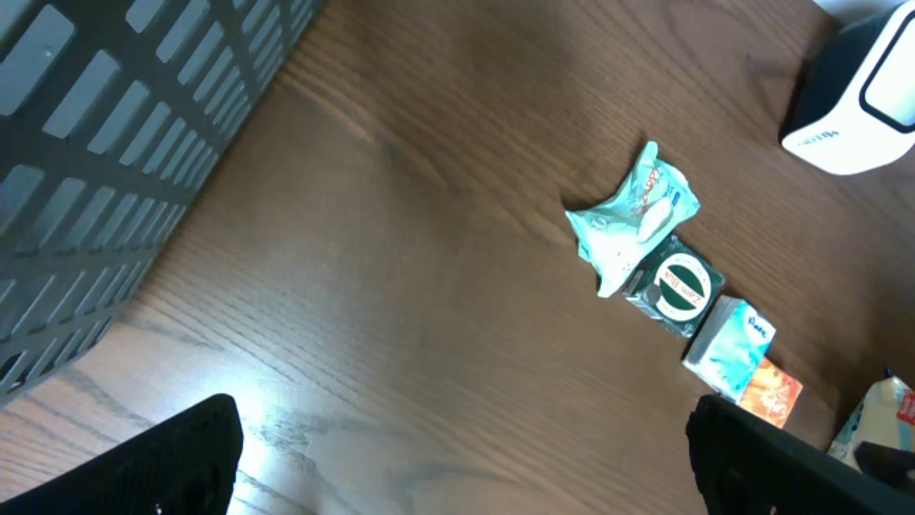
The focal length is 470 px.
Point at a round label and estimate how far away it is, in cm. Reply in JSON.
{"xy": [681, 278], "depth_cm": 38.2}
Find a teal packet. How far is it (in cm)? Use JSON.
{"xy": [624, 226], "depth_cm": 36.2}
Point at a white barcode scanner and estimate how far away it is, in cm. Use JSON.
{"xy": [849, 128], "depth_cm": 38.9}
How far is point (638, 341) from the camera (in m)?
0.40
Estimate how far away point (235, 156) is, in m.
0.33
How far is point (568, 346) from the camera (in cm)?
38.7
